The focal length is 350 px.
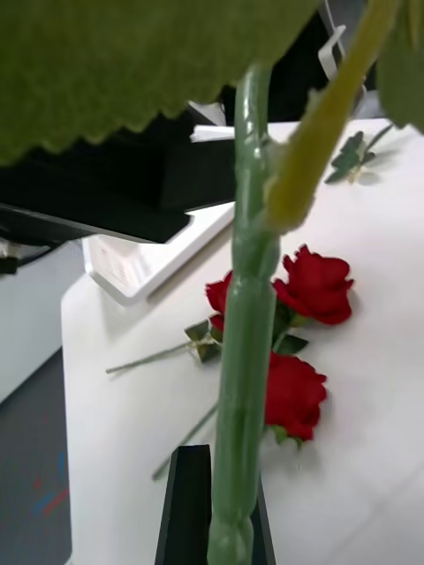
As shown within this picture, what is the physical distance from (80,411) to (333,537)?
42.1 cm

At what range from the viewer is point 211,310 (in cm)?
51.6

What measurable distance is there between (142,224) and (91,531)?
15.13 inches

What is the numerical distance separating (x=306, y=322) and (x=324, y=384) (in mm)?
81

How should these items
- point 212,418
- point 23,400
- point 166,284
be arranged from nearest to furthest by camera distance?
point 212,418, point 166,284, point 23,400

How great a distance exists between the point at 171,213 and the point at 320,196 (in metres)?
0.425

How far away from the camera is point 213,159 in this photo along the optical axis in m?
0.160

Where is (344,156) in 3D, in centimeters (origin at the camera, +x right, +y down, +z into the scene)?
(22.0, -20.5, 55.7)

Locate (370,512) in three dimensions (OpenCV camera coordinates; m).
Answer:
(0.116, 0.164, 0.245)

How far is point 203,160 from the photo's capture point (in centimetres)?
16.0

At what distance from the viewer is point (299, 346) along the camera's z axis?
1.236 feet

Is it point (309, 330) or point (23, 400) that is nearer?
point (309, 330)

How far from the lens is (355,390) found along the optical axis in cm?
30.9

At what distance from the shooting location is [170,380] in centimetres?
46.7

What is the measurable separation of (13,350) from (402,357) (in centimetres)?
264.9

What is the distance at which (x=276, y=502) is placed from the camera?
0.286 meters

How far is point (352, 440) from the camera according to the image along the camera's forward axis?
0.930ft

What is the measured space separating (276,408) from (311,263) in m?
0.151

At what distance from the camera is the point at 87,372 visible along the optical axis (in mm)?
615

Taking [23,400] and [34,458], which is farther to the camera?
[23,400]

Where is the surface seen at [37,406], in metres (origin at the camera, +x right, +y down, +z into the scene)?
(-1.108, 0.802, 2.246)

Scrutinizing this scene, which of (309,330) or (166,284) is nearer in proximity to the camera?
(309,330)

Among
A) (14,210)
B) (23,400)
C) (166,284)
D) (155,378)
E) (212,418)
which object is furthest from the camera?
(23,400)
